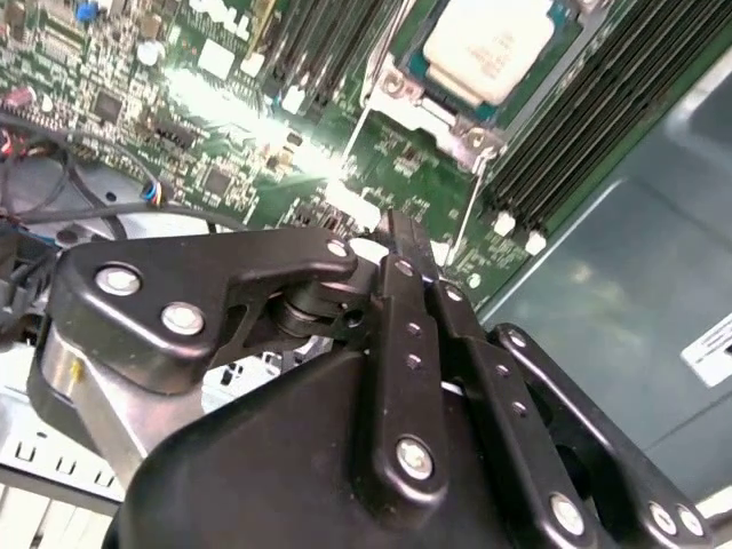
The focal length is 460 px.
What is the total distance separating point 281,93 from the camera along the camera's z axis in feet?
0.626

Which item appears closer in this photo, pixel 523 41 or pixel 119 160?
pixel 523 41

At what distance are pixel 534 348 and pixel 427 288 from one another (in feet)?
0.110

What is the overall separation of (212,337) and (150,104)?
0.592 feet

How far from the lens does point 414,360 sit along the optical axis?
0.275 feet

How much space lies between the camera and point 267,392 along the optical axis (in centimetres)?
7.0

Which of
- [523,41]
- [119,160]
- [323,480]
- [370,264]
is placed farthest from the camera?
[119,160]

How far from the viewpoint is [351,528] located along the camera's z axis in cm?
5.6

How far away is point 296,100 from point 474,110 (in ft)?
0.257

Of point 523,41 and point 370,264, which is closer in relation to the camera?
point 370,264

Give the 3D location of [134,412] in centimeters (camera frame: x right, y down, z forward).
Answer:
(-3.3, 2.0, 6.5)

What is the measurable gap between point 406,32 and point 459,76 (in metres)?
0.029

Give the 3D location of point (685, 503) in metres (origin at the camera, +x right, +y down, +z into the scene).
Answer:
(0.063, 0.046, 0.088)

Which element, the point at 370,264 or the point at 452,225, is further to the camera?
the point at 452,225

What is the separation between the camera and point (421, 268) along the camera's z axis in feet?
0.461

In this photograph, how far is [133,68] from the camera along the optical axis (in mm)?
200

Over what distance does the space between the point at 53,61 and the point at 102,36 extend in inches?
1.07

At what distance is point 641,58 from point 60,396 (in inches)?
9.32

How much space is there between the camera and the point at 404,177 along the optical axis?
8.91 inches

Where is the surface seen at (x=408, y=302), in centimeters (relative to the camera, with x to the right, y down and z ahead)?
(1.1, 0.7, 10.7)

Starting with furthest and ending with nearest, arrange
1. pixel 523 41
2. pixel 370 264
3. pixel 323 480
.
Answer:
pixel 523 41, pixel 370 264, pixel 323 480

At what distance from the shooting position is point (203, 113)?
0.692 feet

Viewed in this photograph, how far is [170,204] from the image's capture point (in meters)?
0.229
